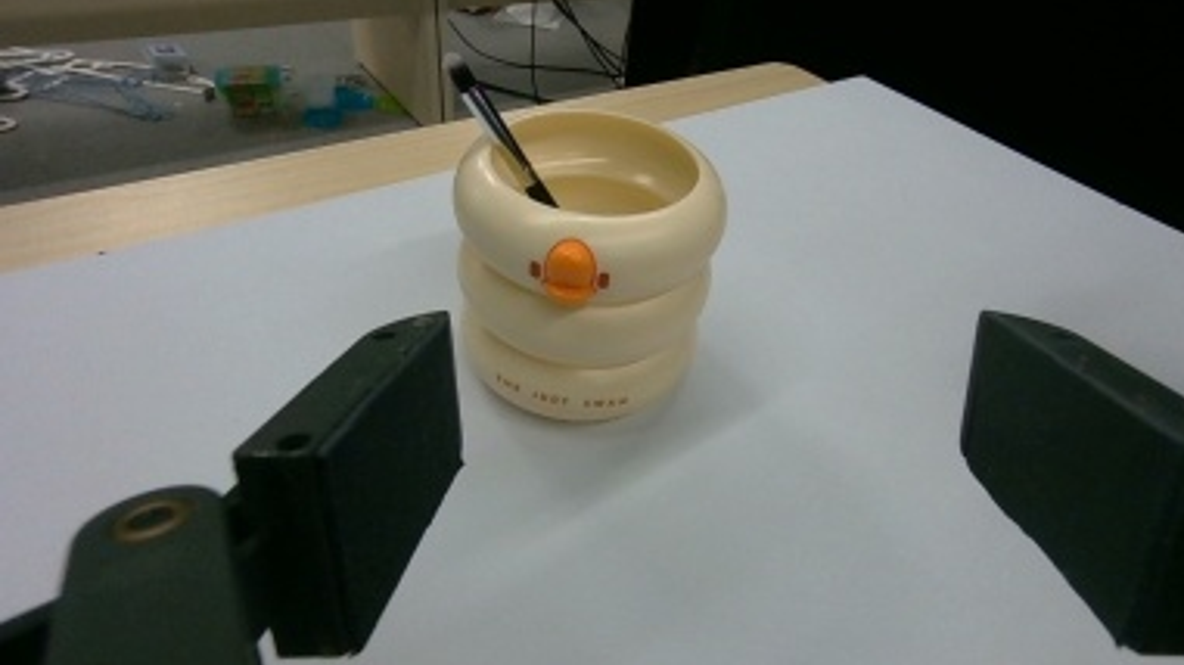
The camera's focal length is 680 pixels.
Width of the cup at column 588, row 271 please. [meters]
0.09 meters
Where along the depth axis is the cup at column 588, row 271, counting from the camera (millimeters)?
217 millimeters
